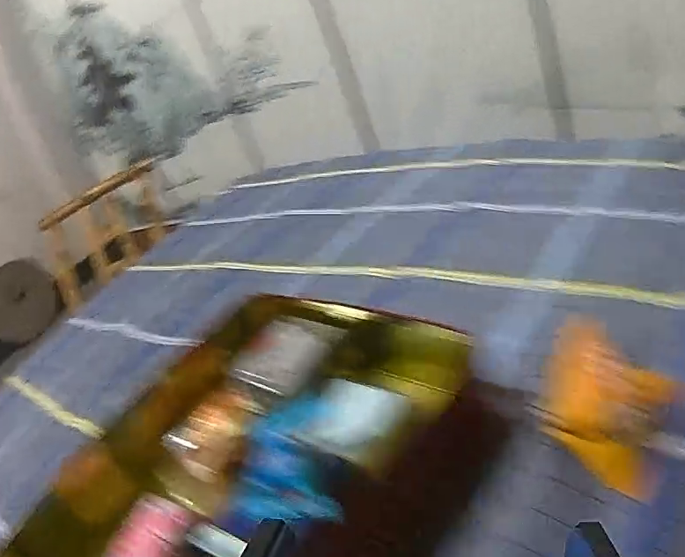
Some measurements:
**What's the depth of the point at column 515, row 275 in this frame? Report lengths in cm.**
35.7 cm

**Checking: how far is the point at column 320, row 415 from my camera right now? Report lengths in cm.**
24.5 cm

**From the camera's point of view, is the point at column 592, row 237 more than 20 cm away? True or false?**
true

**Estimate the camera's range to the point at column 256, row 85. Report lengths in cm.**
151.2 cm

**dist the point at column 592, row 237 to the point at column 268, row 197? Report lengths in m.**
0.459 m

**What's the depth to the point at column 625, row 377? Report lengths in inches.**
8.3 in

